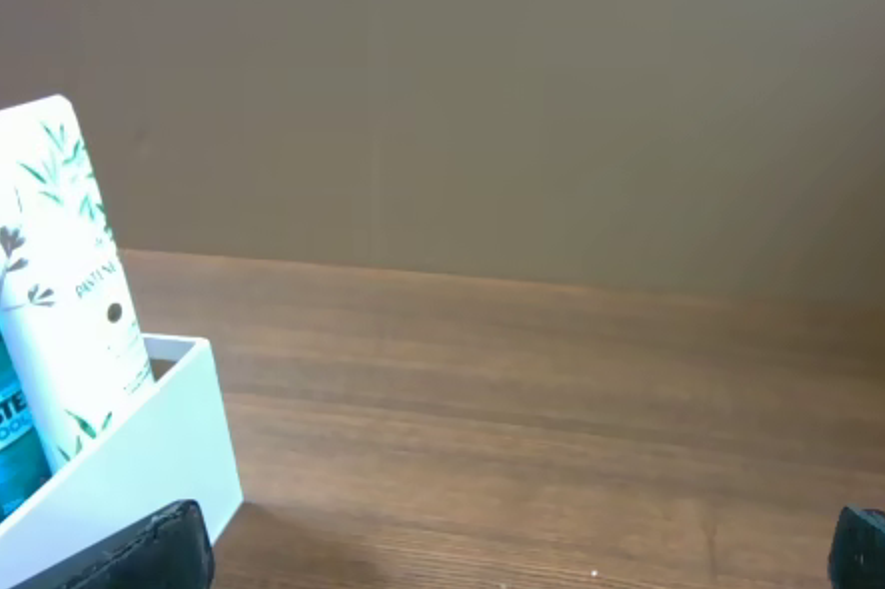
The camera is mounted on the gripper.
Prompt: I'd like to know the vertical offset, gripper frame, from my fingers' line to the leaf-print tube at x=12, y=152. (Unit: mm) Roughly is fine.
Response: up: 22

